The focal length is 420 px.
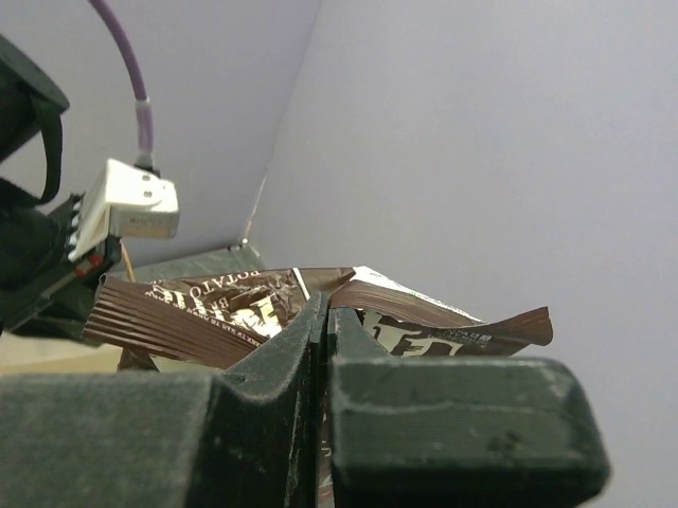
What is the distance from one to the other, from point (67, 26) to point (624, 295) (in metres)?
0.692

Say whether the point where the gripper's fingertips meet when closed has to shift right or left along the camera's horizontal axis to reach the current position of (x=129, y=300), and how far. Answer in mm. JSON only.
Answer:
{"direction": "left", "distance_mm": 69}

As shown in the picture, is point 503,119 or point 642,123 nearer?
point 642,123

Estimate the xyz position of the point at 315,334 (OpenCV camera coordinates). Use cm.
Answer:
(-0.8, 2.1, 10.2)

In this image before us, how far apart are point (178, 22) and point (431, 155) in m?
0.380

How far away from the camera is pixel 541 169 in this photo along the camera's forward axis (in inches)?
18.91

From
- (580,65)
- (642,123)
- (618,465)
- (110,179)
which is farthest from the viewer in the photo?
(618,465)

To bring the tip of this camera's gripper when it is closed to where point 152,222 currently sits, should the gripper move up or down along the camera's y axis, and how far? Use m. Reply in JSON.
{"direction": "up", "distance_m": 0.036}

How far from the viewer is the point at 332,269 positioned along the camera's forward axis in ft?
0.563

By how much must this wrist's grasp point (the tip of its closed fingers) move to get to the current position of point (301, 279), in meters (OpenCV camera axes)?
(-0.015, -0.005, 0.019)

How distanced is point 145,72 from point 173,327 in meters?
0.548

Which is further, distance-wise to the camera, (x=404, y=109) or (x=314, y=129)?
(x=314, y=129)

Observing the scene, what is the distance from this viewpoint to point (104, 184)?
10.69 inches

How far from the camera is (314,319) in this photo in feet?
0.374

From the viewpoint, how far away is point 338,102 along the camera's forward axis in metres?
0.679

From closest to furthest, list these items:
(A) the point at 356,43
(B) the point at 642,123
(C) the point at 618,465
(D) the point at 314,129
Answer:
(B) the point at 642,123
(C) the point at 618,465
(A) the point at 356,43
(D) the point at 314,129

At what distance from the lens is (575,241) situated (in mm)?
470

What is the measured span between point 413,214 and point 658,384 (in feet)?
1.160

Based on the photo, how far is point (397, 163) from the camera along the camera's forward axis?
62.1 centimetres

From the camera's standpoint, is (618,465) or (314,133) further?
(314,133)

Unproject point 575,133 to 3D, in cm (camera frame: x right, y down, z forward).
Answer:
(24.9, -12.8, 44.9)

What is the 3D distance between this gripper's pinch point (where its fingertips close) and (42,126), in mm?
209

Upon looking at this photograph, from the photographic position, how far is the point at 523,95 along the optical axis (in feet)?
1.571

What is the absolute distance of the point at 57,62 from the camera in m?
0.491

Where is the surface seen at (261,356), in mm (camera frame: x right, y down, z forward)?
(-18, 22, 88)

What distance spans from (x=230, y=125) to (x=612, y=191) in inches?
22.69

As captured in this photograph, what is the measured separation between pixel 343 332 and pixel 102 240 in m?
0.243
